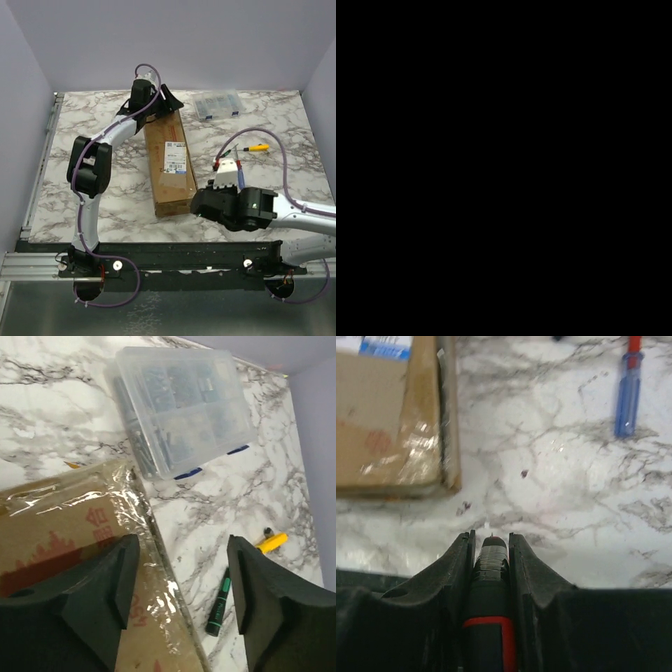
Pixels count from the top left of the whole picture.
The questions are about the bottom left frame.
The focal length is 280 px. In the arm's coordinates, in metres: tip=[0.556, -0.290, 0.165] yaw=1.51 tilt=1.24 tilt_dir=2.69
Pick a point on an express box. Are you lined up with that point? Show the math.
Express box: at (45, 528)
Where the gripper would land if it went straight down: (158, 543)
Gap right in the picture: about -0.062 m
Gap up in the picture: about 0.004 m
Picture right, in the arm's axes = (cos(yaw), sin(yaw)) = (cos(1.51), sin(1.51)) = (0.061, 0.998)
Picture up, in the arm's axes = (-sin(yaw), cos(yaw)) = (-0.998, 0.061)
Move = gap right * picture right + gap up * picture up = -0.062 * (0.061, 0.998) + 0.004 * (-0.998, 0.061) = (-0.008, -0.062) m
Target = tip + move = (0.556, -0.290) + (-0.008, -0.062) = (0.548, -0.352) m
Length of the move = sqrt((-0.008)^2 + (-0.062)^2) = 0.063 m
Lined up (within 0.02 m)? 0.063 >= 0.02, so no
